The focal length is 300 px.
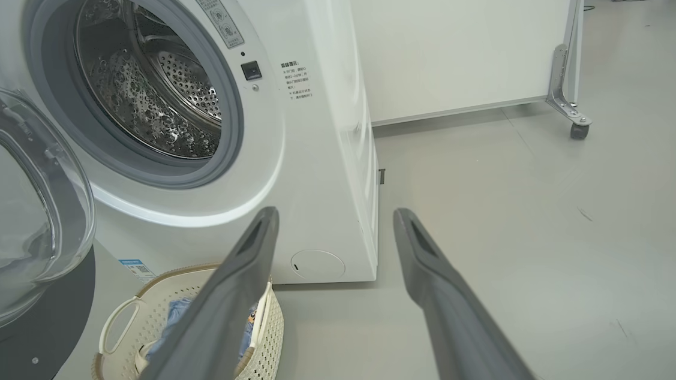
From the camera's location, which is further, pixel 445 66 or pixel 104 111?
pixel 445 66

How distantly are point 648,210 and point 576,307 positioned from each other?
11.68 inches

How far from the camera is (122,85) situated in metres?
0.59

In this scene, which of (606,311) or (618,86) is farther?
(618,86)

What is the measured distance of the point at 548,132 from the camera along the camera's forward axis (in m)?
0.88

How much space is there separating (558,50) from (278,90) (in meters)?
0.88

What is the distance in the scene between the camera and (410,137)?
1.02 m

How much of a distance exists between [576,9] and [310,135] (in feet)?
2.85

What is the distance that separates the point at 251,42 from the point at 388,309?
0.48m

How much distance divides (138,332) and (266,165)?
0.38m

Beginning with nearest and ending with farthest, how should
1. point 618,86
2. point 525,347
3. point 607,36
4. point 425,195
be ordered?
point 525,347
point 425,195
point 618,86
point 607,36

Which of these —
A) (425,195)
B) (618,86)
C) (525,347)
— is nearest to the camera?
(525,347)

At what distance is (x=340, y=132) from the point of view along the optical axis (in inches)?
15.22

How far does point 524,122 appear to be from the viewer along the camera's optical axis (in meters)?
0.94

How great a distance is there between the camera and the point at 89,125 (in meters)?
0.44

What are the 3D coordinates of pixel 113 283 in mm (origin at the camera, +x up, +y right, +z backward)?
(-248, -592, -740)

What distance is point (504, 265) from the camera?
57.1cm

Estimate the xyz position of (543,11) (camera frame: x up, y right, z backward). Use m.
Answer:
(0.466, 0.532, -0.776)

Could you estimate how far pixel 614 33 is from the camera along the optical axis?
1.36 metres

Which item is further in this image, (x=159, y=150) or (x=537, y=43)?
(x=537, y=43)

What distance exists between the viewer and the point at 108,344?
0.49 meters

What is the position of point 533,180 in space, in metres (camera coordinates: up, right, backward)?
(0.022, 0.467, -0.732)

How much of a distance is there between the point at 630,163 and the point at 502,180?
284 mm
